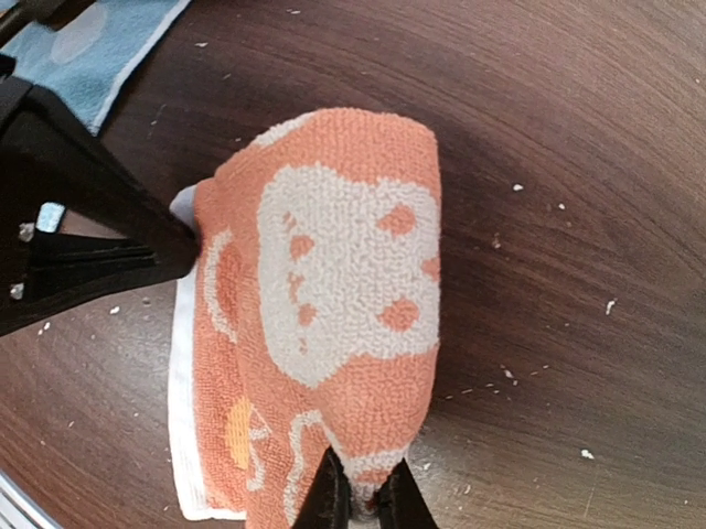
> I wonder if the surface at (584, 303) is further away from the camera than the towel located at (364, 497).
Yes.
